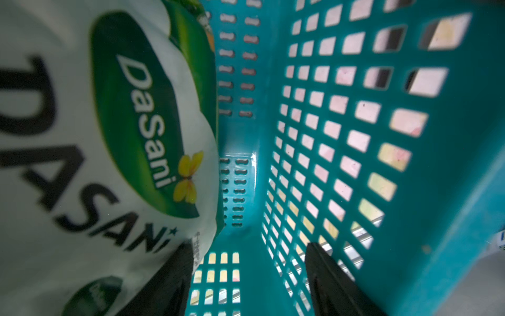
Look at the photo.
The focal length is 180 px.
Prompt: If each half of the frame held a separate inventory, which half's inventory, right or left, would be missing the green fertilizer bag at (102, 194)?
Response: Right.

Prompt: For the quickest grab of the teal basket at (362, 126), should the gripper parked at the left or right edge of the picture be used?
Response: Right.

